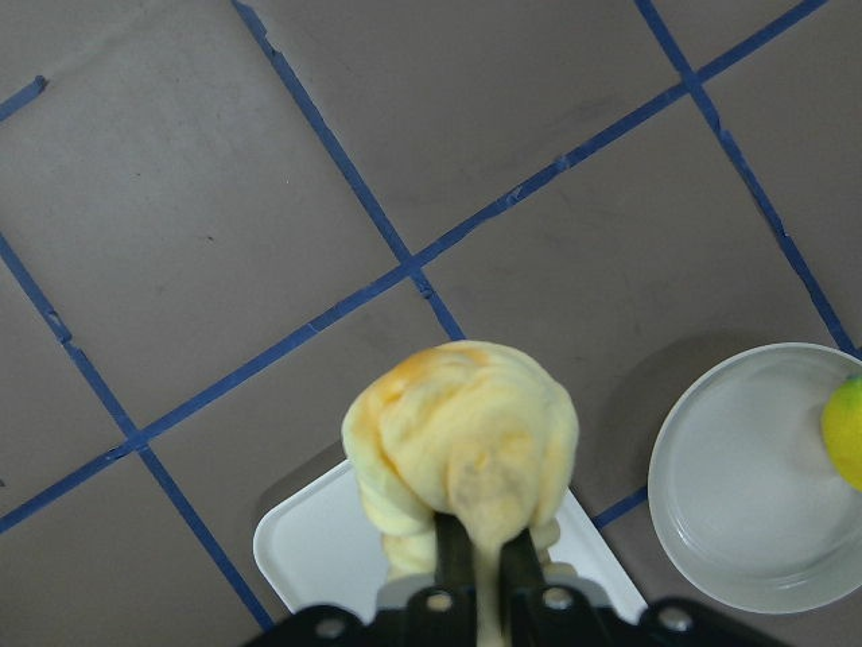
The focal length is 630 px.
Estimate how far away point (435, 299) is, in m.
0.456
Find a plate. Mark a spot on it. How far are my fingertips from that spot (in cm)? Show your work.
Where the fingertips would meet: pixel (479, 549), depth ≈ 16.0 cm
Plate: pixel (752, 508), depth ≈ 46.8 cm
Ahead = object depth − fingertip depth = 46.8 − 16.0 = 30.8 cm
Right of the fingertips ≈ 22.7 cm
Down from the fingertips ≈ 8.1 cm
Total distance = √(ahead² + right² + down²) = √(30.8² + 22.7² + 8.1²) = 39.1 cm
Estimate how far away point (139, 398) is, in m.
0.458
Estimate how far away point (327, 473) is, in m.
0.461
